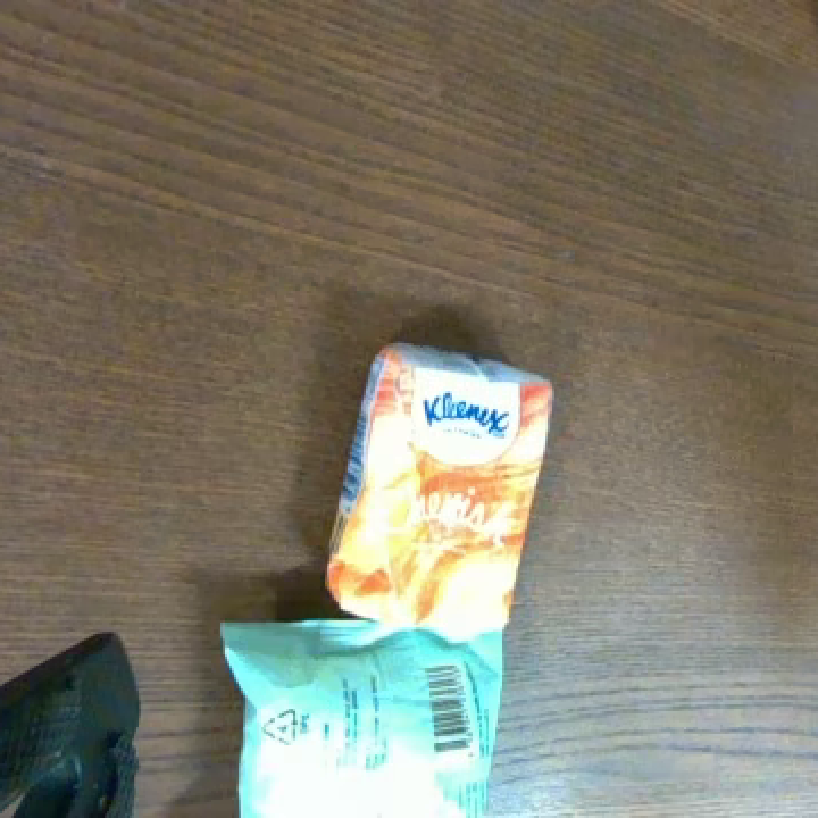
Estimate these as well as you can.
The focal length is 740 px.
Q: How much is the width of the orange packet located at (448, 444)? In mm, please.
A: 52 mm
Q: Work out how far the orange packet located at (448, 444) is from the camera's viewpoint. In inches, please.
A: 8.2 in
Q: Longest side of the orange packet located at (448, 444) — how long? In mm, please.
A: 78 mm
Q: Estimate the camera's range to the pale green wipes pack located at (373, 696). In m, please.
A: 0.204 m
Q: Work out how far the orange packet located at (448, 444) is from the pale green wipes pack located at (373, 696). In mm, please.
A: 73 mm
